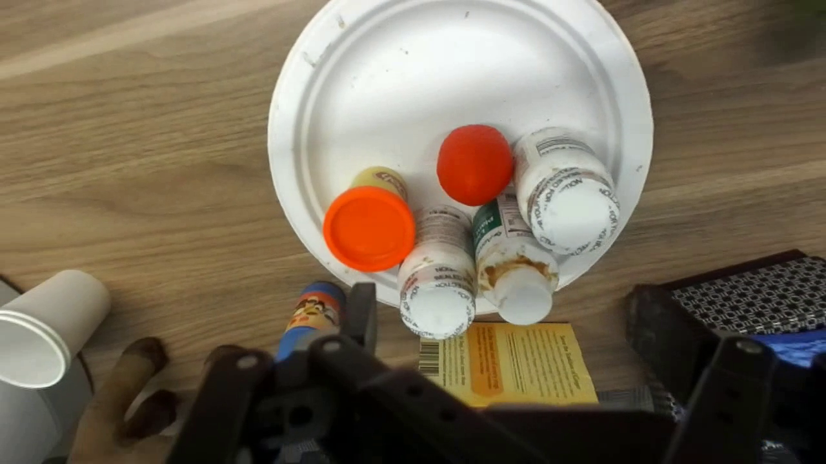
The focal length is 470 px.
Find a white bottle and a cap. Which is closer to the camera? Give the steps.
White bottle: pixel (569, 205), depth ≈ 21.2 cm
Cap: pixel (368, 218), depth ≈ 25.6 cm
Comparison: 21.2 < 25.6
Closer to the camera: white bottle
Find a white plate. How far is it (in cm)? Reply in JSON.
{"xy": [405, 69], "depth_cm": 26.8}
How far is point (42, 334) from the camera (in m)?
0.30
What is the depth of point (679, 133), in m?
0.28
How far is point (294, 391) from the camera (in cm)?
11.0
